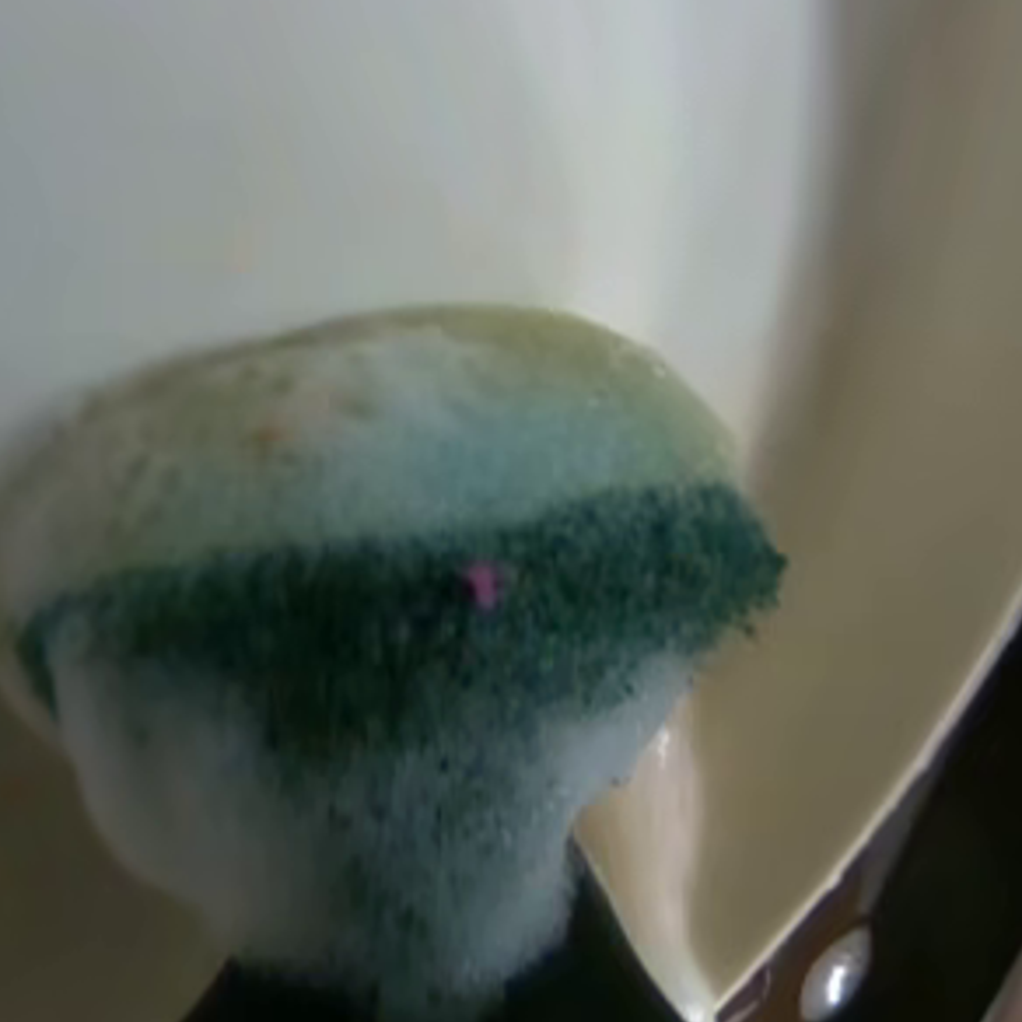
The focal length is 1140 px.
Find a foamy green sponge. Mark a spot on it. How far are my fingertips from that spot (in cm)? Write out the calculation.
Where the fingertips would meet: pixel (433, 803), depth: about 9.5 cm
Foamy green sponge: pixel (390, 610), depth: about 6.6 cm
Forward = object depth - fingertip depth = 6.6 - 9.5 = -2.9 cm
Right of the fingertips: about -0.2 cm
Down from the fingertips: about -2.2 cm
Distance = sqrt(forward^2 + right^2 + down^2) = sqrt((-2.9)^2 + (-0.2)^2 + (-2.2)^2) = 3.6 cm
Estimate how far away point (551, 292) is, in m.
0.089
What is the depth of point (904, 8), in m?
0.093
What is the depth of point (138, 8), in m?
0.067
